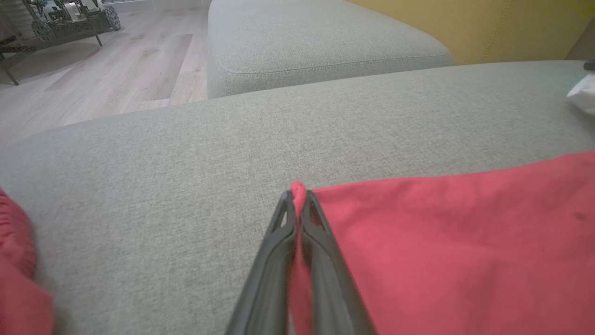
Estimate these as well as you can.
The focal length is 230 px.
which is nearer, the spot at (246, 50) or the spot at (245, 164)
the spot at (245, 164)
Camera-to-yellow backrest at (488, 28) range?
around 47.7 cm
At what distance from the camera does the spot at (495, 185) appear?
around 12.4 cm
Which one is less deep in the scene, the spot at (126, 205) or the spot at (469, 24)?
the spot at (126, 205)
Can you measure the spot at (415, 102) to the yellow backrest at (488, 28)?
around 47.6 cm
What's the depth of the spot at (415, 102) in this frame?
around 22.1 cm
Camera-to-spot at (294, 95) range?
around 24.7 cm
